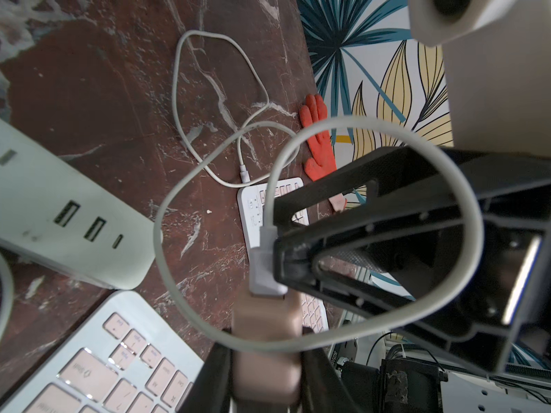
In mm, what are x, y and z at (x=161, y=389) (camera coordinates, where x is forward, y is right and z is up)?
(158, -80, -120)

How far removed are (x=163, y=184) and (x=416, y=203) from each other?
171mm

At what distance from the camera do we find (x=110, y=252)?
0.402ft

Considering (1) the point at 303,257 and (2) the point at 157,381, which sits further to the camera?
(2) the point at 157,381

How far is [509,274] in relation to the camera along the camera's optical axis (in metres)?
0.072

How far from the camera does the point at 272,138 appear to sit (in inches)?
12.65

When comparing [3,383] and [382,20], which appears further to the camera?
[382,20]

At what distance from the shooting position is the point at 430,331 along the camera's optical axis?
80mm

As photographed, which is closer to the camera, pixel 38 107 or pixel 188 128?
pixel 38 107

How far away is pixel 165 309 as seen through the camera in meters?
0.171

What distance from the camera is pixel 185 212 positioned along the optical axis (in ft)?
0.638

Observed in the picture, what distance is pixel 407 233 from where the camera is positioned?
74 millimetres

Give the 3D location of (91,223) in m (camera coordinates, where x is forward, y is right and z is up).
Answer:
(0.117, -0.097, -0.008)

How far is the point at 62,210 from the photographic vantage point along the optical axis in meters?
0.108

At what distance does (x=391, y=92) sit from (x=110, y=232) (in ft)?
1.757

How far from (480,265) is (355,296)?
1.61 inches

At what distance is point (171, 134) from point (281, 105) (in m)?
0.207
